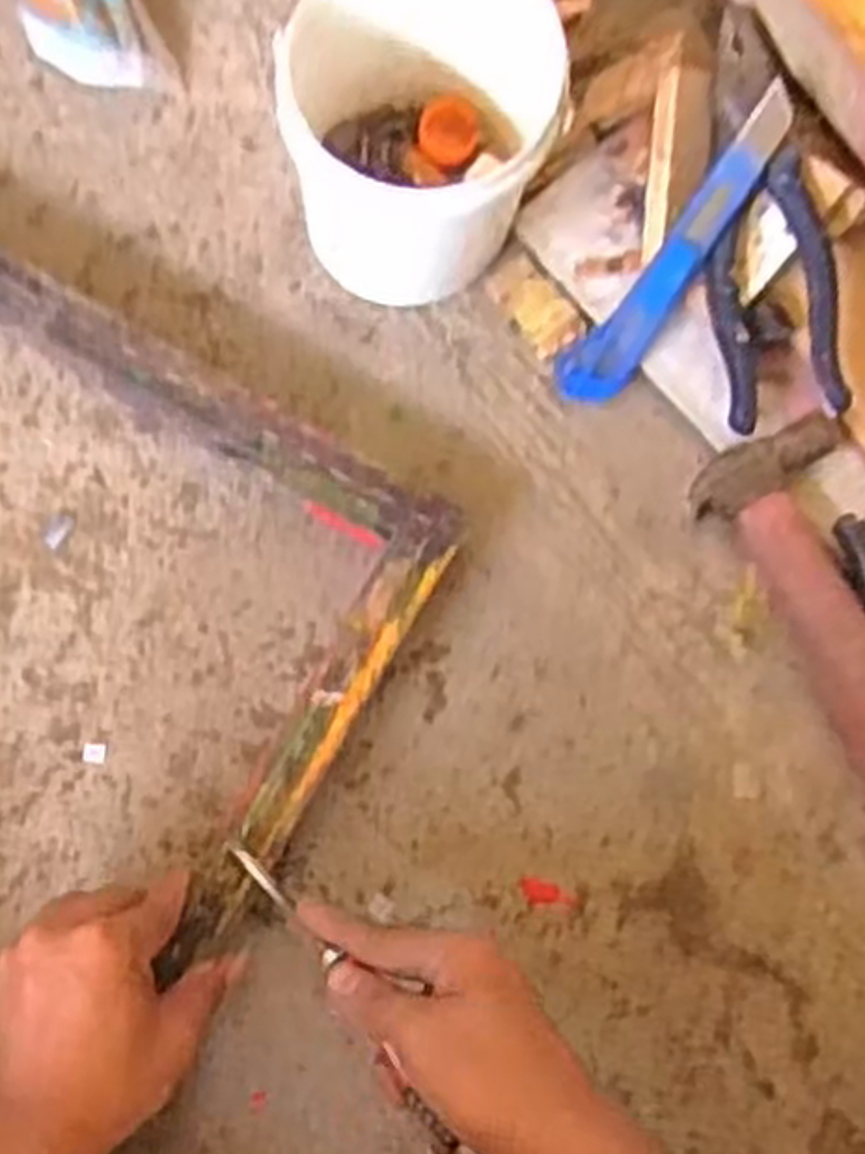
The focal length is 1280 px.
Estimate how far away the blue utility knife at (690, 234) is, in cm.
63.7
